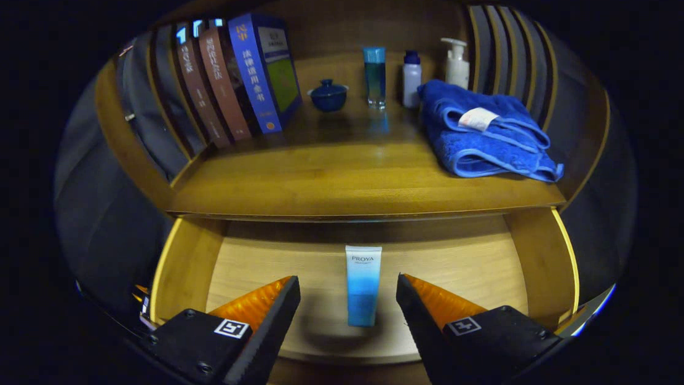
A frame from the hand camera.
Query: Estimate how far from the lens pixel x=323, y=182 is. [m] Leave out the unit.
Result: 0.204
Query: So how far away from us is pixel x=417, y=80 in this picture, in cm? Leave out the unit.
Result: 28.3
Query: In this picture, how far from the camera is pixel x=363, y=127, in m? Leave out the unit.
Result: 0.290
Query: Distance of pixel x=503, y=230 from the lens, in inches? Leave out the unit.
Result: 9.6
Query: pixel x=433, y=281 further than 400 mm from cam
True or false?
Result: false
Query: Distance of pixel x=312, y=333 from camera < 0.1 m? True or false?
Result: false
